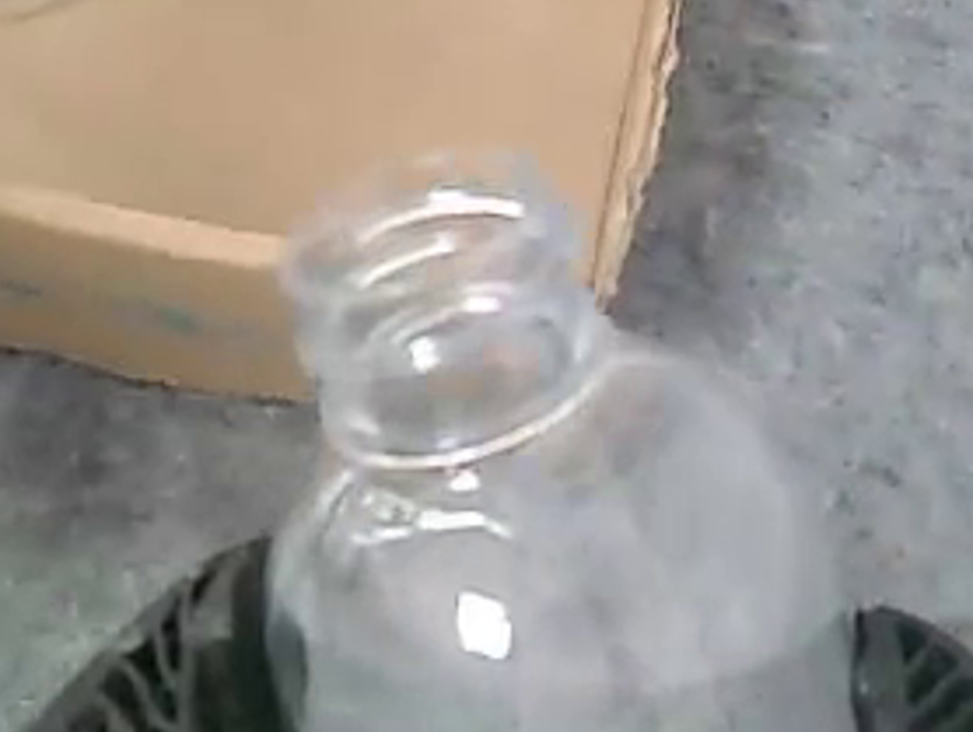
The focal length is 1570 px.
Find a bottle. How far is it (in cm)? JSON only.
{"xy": [565, 642], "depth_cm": 12.0}
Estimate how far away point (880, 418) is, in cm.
27.1
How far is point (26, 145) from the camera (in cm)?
28.7
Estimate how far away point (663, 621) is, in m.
0.122
